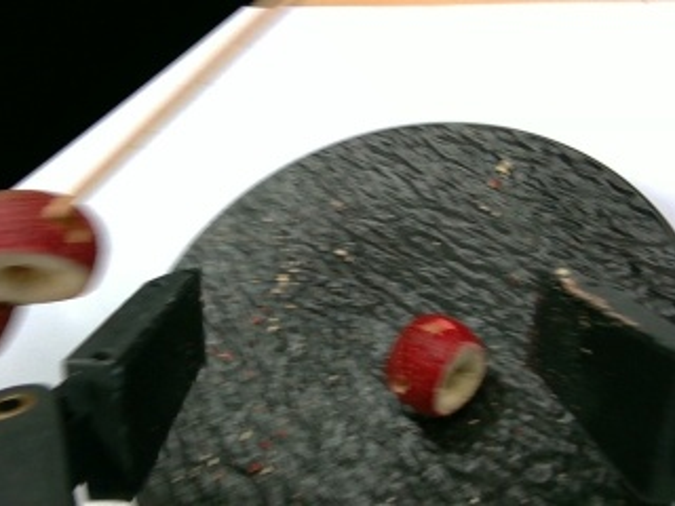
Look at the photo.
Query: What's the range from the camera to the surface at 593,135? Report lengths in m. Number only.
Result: 0.214
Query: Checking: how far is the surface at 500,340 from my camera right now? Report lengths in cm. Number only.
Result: 15.8
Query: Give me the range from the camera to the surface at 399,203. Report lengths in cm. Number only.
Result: 21.2
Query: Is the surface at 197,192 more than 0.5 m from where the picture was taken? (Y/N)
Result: N
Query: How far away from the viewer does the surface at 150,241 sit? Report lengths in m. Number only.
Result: 0.290
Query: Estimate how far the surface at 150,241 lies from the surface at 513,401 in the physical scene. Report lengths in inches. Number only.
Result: 9.2
